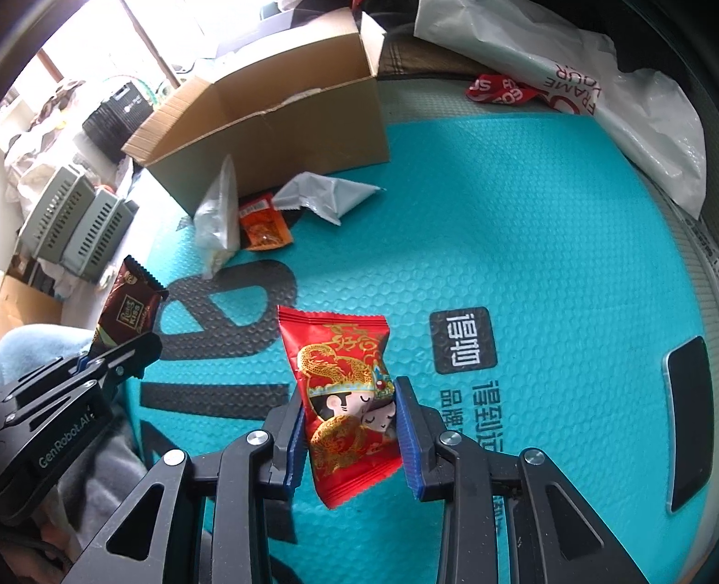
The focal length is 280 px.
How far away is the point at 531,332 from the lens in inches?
5.99

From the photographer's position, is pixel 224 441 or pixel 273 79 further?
pixel 273 79

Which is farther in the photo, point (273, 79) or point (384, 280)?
point (273, 79)

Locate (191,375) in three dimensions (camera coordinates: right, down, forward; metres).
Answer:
(-0.134, 0.065, 0.191)

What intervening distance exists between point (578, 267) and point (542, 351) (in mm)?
74

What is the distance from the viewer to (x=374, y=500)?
0.128 m

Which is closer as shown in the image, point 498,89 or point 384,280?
point 384,280

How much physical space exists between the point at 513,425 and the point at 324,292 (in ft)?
0.488

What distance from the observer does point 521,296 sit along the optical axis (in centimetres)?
16.3

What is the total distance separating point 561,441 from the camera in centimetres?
11.8

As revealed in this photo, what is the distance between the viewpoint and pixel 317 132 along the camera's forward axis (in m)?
0.205

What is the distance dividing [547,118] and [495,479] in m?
0.352

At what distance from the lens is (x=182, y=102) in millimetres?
257

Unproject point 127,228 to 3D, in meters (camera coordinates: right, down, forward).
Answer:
(-1.217, -0.362, 1.099)

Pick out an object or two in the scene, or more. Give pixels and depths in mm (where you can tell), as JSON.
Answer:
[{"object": "grey packet", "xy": [328, 196], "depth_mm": 193}, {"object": "clear packet", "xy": [218, 212]}, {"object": "orange sachet", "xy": [265, 223], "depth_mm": 232}, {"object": "red pillow pack", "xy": [347, 401], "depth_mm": 95}]

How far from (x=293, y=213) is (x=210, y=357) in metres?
0.138

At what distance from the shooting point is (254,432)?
2.98 inches

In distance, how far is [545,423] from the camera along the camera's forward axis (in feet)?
0.415
